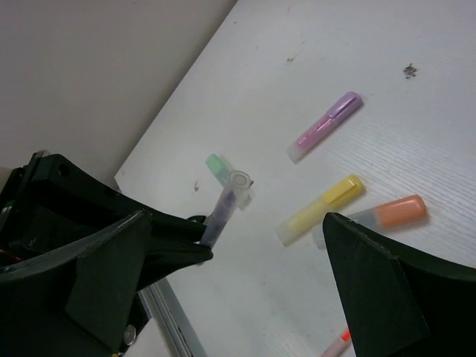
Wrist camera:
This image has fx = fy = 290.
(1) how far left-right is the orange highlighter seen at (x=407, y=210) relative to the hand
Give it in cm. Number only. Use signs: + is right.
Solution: 16.5
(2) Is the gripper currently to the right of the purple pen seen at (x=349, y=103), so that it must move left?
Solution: no
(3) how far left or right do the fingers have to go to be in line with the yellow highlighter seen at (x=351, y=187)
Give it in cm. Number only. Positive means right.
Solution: 12.8
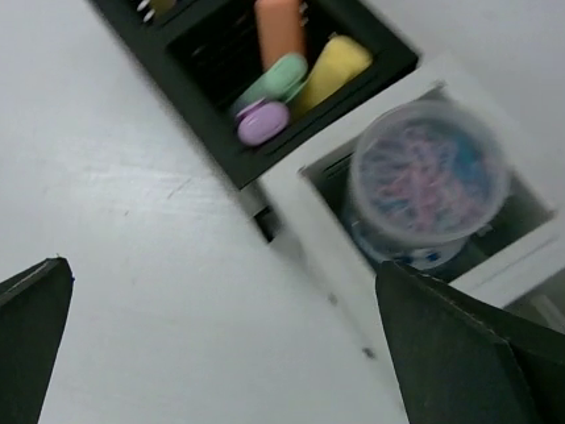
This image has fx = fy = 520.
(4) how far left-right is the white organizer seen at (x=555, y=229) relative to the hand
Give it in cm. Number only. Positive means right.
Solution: 13.3
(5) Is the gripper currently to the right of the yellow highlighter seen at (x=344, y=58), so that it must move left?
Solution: no
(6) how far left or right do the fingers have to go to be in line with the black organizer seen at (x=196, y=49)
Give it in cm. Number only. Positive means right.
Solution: -1.4
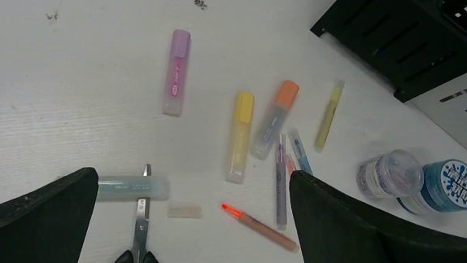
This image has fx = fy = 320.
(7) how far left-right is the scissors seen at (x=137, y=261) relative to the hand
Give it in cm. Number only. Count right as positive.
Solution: -6.4
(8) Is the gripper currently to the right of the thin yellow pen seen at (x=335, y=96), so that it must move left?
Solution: no
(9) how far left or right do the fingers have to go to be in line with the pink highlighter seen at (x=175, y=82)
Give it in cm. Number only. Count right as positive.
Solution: -3.0
